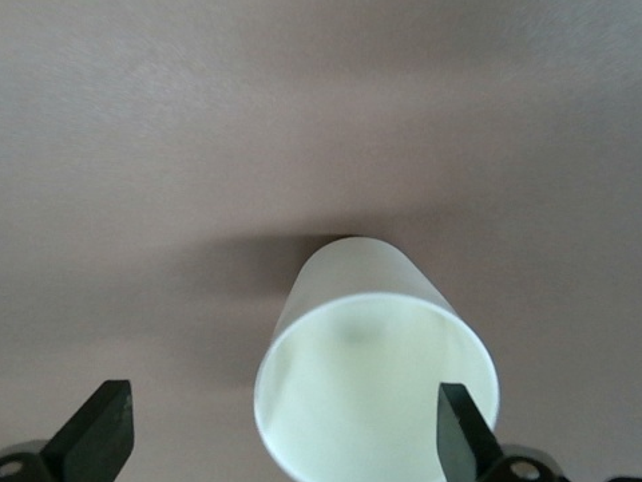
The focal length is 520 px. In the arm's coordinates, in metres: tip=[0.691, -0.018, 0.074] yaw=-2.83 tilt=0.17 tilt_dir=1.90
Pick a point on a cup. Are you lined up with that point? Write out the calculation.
Cup: pixel (353, 426)
Where the gripper would land: (287, 375)
Gap right in the picture ≈ 0.025 m
Gap up in the picture ≈ -0.028 m
Picture right, in the arm's axes = (cos(yaw), sin(yaw)) = (cos(-2.83), sin(-2.83)) = (-0.952, -0.307)
Picture up, in the arm's axes = (-sin(yaw), cos(yaw)) = (0.307, -0.952)
Move = gap right · picture right + gap up · picture up = 0.025 · (-0.952, -0.307) + (-0.028) · (0.307, -0.952) = (-0.032, 0.019) m
Target = tip + move = (0.691, -0.018) + (-0.032, 0.019) = (0.659, 0.001) m
Length of the move = √((-0.032)² + 0.019²) = 0.037 m
Lined up (within 0.02 m)? 0.037 ≥ 0.02, so no
